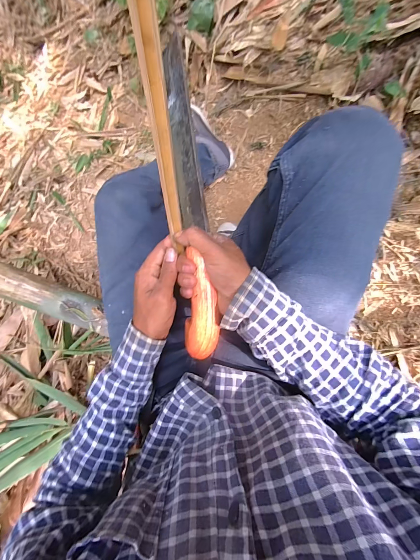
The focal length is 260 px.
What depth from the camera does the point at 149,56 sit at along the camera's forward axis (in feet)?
0.609

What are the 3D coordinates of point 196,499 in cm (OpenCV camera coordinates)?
(-1.2, 19.0, 22.7)

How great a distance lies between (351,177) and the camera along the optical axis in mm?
263

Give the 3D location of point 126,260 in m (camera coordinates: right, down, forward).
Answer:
(-0.143, -0.033, 0.447)

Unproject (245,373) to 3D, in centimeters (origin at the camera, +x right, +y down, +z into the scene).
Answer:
(4.6, 12.2, 34.2)

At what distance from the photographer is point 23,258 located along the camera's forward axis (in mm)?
1051

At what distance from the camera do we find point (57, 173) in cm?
142.5

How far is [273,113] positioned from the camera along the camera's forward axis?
767 millimetres

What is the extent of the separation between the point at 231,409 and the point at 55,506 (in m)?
0.210

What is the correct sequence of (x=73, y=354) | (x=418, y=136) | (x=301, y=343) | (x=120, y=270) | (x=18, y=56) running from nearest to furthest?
(x=301, y=343)
(x=120, y=270)
(x=418, y=136)
(x=73, y=354)
(x=18, y=56)

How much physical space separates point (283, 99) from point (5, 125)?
2.355 metres

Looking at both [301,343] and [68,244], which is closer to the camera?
[301,343]

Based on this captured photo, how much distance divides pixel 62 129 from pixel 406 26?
5.188 ft

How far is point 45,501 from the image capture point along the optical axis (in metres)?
0.285

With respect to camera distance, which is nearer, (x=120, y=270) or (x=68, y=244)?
(x=120, y=270)

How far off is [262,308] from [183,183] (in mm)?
182

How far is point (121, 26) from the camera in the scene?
4.448ft

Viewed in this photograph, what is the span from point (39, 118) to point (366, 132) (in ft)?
6.718

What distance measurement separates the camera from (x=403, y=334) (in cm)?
55.7

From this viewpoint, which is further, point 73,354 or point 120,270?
point 73,354

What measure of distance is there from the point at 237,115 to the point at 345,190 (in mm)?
730

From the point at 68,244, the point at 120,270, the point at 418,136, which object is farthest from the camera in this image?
the point at 68,244

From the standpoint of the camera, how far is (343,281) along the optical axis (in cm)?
30.8
